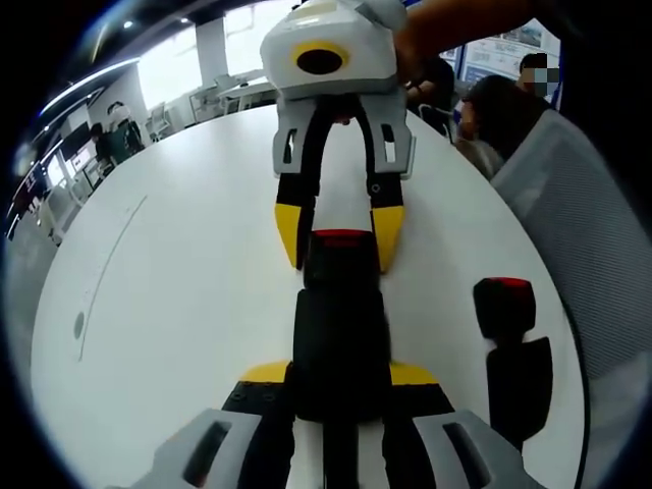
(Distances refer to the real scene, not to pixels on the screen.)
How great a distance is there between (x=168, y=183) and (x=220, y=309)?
284 millimetres

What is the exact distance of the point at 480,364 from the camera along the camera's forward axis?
11.7 cm

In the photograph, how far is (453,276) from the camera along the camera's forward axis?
0.16 metres

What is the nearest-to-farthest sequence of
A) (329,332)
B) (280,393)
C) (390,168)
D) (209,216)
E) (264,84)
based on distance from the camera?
(280,393) < (329,332) < (390,168) < (209,216) < (264,84)

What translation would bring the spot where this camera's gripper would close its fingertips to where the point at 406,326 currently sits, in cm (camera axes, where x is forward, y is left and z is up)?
(2.3, -4.5, 1.3)

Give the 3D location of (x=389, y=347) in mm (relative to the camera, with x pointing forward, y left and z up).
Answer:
(130, -35, -57)

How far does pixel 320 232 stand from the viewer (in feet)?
0.49

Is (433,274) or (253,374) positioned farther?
(433,274)

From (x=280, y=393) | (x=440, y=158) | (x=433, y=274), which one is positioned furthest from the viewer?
(x=440, y=158)

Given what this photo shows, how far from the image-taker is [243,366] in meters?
0.12

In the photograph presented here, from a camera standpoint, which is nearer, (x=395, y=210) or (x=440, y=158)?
(x=395, y=210)

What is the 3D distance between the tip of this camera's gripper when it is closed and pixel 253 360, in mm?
59

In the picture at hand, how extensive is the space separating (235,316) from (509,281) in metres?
0.21

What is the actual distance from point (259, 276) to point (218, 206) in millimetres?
118

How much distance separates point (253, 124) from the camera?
15.81 inches

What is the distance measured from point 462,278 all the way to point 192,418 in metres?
0.23

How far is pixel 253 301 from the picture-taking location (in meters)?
0.15

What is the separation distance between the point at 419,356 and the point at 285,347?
0.289 ft

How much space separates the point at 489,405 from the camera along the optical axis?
9.6 centimetres

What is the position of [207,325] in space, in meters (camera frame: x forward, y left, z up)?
(0.136, 0.097, -0.049)

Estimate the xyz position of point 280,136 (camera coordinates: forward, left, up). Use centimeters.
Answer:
(13.6, 4.1, 9.1)

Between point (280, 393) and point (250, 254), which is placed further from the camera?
point (250, 254)

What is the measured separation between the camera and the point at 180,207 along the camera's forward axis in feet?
0.73

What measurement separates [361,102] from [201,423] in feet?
0.62

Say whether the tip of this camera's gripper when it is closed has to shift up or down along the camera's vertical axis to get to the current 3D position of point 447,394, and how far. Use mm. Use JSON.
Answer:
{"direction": "down", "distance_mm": 30}

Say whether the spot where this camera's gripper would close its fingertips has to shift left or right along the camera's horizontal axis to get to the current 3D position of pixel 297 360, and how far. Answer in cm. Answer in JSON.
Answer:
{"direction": "left", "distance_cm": 2.2}

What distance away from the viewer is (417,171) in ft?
0.83
